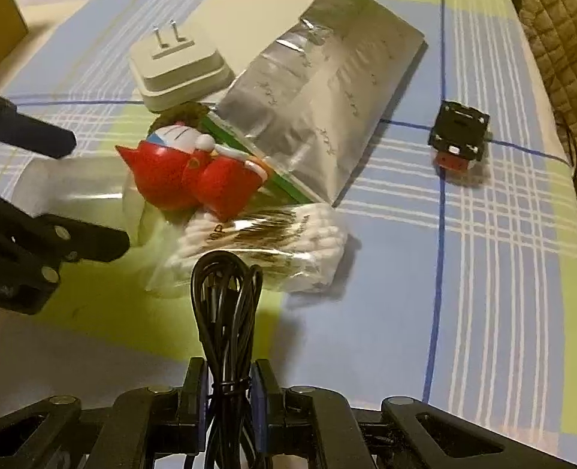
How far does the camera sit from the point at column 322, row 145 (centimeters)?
It's about 23.6 cm away.
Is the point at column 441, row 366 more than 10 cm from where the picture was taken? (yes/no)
yes
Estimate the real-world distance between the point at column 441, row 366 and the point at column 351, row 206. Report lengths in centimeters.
Best guess: 9.6 cm.
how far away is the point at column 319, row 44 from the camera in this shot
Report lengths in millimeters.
I'd estimate 238 mm.
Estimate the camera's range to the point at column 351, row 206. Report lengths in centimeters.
The point at column 351, row 206 sits about 23.9 cm away.
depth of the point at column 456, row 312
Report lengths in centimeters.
Close to 20.3 cm.
